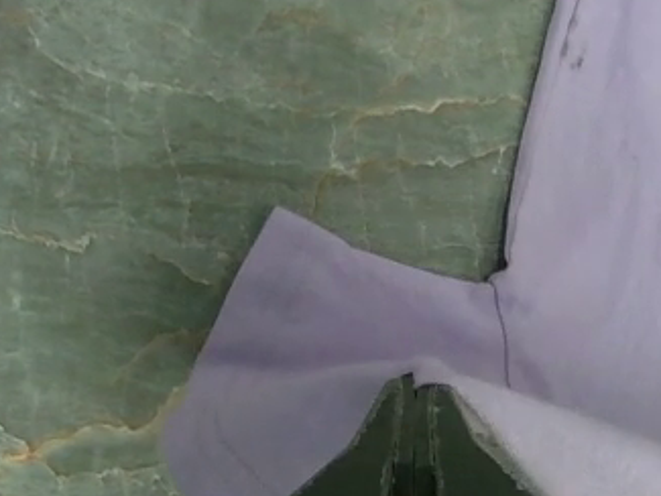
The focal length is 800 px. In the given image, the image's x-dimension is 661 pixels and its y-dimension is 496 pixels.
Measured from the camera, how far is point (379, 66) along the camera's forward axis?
0.30m

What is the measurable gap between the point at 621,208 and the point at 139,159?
0.638ft

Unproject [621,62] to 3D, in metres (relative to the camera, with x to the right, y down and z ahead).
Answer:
(0.125, -0.080, 0.336)

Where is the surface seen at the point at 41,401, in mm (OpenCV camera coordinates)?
(-88, 47, 253)

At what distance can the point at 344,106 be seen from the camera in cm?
29.4

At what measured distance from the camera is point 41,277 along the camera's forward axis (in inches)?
10.10

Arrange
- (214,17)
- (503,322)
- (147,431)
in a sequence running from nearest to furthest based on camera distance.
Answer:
1. (147,431)
2. (214,17)
3. (503,322)

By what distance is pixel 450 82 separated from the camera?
30.9 cm

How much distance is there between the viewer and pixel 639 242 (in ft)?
1.08

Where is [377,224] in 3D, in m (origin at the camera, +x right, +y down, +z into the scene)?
(0.018, -0.008, 0.294)

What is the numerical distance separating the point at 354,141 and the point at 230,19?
0.06 meters

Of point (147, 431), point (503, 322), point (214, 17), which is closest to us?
point (147, 431)

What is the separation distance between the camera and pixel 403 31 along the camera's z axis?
305 mm

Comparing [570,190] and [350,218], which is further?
[570,190]

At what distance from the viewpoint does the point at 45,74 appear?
0.862 feet

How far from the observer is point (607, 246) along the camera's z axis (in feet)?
1.06

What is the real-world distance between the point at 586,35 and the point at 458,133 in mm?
78

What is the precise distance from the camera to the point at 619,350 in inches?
12.67

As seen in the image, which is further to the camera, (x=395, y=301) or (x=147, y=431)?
(x=395, y=301)

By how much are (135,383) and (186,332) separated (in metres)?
0.02

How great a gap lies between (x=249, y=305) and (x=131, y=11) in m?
0.10

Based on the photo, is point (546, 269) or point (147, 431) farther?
point (546, 269)

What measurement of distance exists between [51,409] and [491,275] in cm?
16.2
